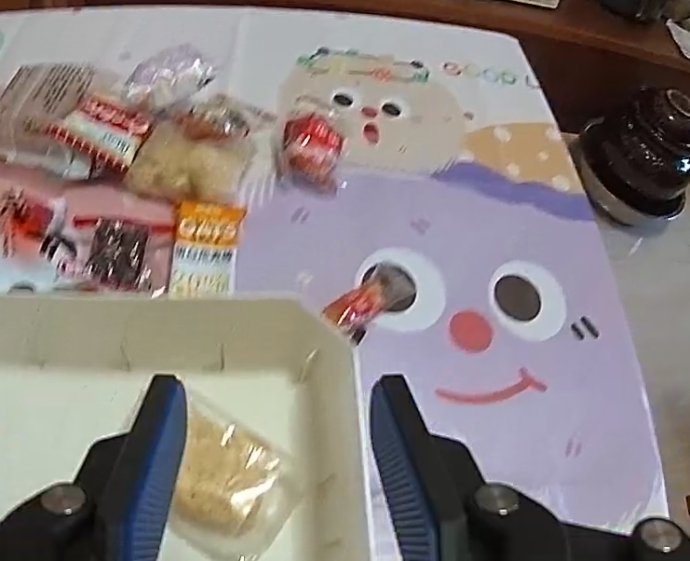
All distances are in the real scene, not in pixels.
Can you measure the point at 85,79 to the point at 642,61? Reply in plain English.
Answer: They're about 138.7 centimeters apart.
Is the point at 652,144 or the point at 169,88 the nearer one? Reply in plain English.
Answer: That would be the point at 169,88.
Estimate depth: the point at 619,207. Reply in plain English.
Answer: I'd say 134.3 centimeters.
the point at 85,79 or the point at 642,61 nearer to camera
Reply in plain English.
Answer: The point at 85,79 sits closer.
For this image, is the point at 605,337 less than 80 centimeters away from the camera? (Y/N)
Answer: Y
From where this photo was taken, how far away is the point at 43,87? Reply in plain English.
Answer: Looks like 39.1 centimeters.
